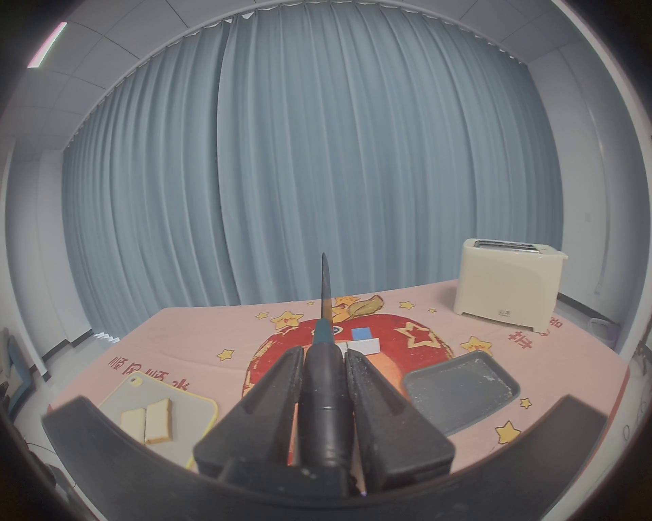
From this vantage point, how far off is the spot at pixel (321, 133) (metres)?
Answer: 0.816 m
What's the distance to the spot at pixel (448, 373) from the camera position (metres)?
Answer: 0.203 m
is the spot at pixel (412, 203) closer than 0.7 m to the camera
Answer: Nope
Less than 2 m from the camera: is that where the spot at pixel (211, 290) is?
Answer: Yep
